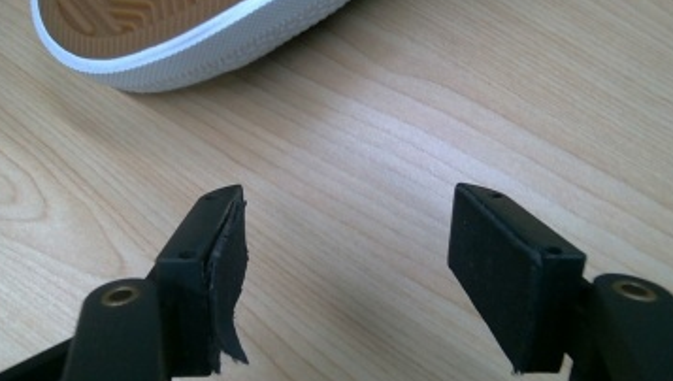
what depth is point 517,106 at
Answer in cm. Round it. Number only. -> 17
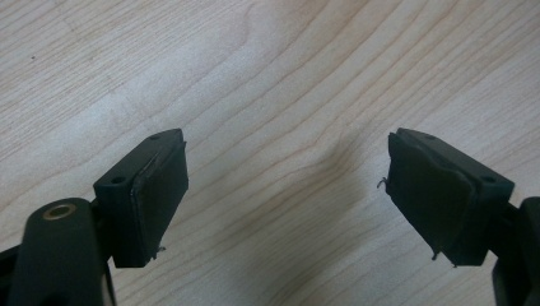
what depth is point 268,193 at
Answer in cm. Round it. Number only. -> 12
